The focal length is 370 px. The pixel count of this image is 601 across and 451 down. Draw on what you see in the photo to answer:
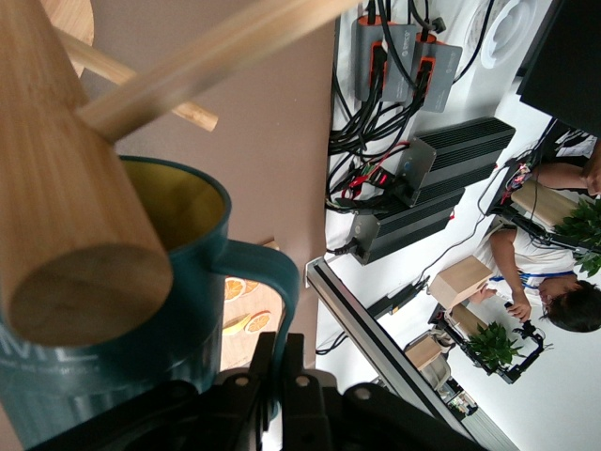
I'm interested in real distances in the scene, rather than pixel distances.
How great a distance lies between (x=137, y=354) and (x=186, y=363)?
21mm

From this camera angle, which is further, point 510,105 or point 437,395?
point 510,105

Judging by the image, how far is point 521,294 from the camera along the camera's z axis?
1604 millimetres

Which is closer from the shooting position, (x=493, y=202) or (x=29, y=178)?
(x=29, y=178)

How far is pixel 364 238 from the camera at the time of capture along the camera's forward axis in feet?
2.22

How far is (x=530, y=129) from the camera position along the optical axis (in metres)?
0.88

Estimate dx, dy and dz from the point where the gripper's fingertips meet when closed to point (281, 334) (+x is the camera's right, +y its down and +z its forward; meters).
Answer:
(0.002, -0.025, -0.035)

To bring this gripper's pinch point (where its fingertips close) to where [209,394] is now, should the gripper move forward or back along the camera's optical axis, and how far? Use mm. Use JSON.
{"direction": "back", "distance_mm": 50}

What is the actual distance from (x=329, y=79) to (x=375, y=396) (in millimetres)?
392

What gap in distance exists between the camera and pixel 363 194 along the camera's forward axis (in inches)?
25.52

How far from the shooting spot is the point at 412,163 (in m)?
0.62

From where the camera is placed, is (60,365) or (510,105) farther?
(510,105)

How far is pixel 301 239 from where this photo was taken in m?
0.61

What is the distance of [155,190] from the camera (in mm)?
152

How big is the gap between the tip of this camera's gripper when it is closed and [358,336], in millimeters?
456

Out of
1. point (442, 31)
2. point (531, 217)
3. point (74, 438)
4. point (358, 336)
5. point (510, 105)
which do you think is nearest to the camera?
point (74, 438)

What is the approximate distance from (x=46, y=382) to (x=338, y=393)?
3.38 inches

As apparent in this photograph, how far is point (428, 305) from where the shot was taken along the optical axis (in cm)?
142.3

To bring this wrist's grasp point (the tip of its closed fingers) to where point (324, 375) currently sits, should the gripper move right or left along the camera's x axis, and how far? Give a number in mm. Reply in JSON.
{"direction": "right", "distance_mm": 18}

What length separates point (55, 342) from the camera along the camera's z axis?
0.06 metres

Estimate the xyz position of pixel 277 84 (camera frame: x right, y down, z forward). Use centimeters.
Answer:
(-2.8, -15.8, 39.4)

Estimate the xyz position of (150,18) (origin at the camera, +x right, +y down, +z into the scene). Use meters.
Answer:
(-0.122, -0.169, 0.289)

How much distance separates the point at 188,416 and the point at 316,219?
1.641ft

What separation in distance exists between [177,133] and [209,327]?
0.29 meters

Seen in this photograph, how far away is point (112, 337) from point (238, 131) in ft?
1.19

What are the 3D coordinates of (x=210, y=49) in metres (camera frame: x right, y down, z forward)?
(-0.018, -0.036, 0.072)

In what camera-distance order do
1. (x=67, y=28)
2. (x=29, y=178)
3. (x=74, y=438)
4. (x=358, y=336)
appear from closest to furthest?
(x=29, y=178) < (x=74, y=438) < (x=67, y=28) < (x=358, y=336)
